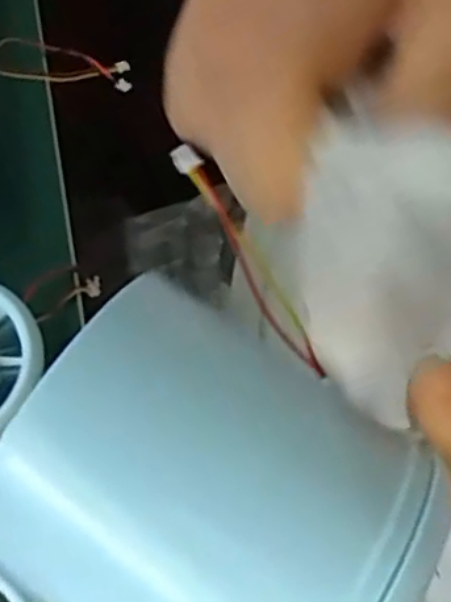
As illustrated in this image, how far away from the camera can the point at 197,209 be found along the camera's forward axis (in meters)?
0.490

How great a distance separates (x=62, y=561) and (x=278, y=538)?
0.102 ft

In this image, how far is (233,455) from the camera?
0.112 metres

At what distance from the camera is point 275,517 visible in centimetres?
10.9

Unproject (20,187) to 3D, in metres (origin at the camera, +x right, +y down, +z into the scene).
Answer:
(-0.086, -0.048, 0.331)

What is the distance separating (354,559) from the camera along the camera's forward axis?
0.106 metres

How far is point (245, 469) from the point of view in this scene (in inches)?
4.39

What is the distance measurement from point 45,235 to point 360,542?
0.830 ft

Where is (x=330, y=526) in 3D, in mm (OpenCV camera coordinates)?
(14, 29, 108)

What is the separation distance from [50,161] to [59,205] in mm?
20

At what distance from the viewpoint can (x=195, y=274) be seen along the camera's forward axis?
1.595 ft

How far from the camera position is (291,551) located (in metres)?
0.107

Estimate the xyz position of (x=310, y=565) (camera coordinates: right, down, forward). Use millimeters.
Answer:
(11, 34, 106)

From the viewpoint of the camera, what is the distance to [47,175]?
0.338 meters

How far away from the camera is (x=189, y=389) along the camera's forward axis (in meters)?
0.114
